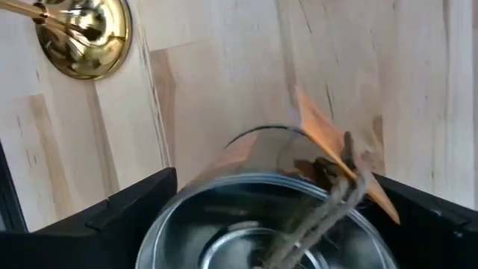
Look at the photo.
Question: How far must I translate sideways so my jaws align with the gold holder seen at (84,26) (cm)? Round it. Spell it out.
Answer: Left by eleven centimetres.

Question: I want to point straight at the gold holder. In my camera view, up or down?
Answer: Up.

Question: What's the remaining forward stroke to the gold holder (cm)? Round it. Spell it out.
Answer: Six centimetres.

